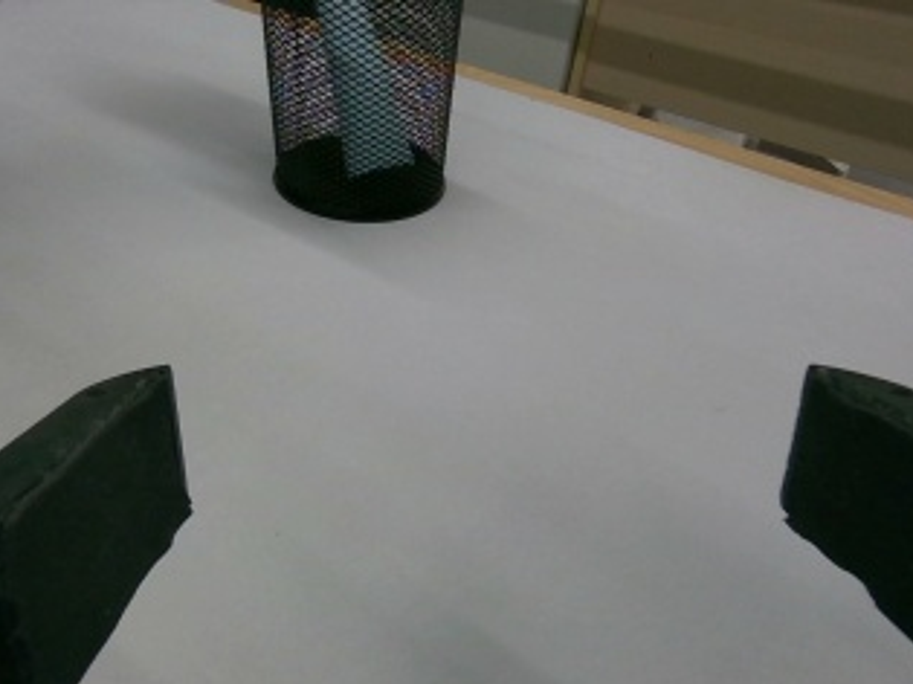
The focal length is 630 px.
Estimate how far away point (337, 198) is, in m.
0.277
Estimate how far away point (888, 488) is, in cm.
7.5
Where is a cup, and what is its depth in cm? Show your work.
Location: (363, 99)
Endpoints: (271, 111), (450, 111)
Span in pixels = 450 - 271 = 179 px
True span ≈ 7.7 cm
Depth = focal length × true span / span in pixels = 630 × 7.7 / 179 = 27.1 cm
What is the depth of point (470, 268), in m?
0.262
